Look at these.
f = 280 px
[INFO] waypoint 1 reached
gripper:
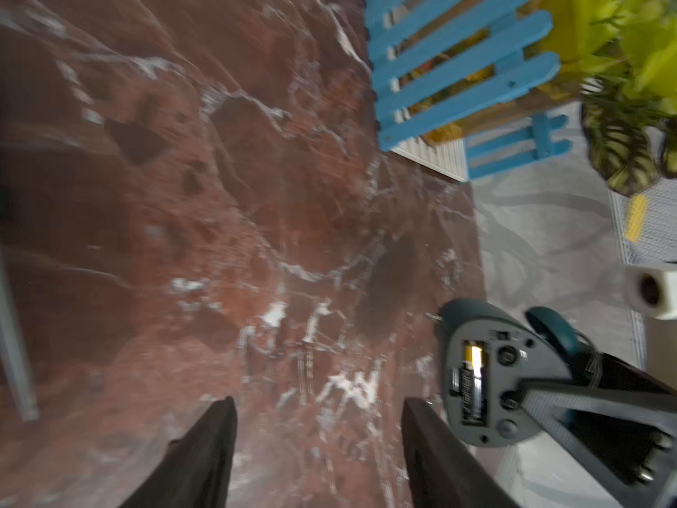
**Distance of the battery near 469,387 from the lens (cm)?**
20.2 centimetres

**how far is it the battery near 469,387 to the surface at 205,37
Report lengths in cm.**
28.8 centimetres

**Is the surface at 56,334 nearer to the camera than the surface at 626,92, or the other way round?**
The surface at 56,334

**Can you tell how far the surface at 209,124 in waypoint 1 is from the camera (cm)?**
18.3 centimetres

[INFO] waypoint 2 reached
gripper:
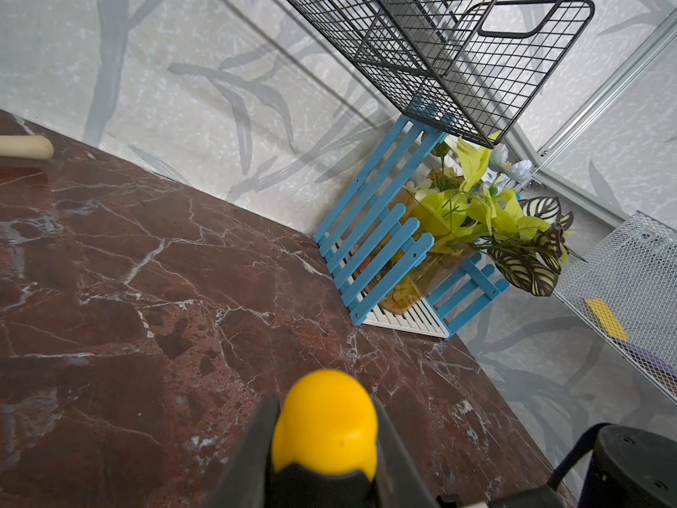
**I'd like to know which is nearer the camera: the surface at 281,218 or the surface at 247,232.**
The surface at 247,232

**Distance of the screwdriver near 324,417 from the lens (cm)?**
6.8 centimetres

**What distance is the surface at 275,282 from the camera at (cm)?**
39.4 centimetres

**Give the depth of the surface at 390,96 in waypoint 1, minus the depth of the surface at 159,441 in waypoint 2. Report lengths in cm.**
15.7 centimetres

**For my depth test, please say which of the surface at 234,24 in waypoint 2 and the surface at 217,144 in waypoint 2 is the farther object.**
The surface at 217,144 in waypoint 2

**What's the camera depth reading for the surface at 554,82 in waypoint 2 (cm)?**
62.2 centimetres

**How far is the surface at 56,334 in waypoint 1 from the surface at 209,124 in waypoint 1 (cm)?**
13.7 centimetres

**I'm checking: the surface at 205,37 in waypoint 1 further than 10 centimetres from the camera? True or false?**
True

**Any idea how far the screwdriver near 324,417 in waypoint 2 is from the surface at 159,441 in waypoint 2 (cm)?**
18.6 centimetres

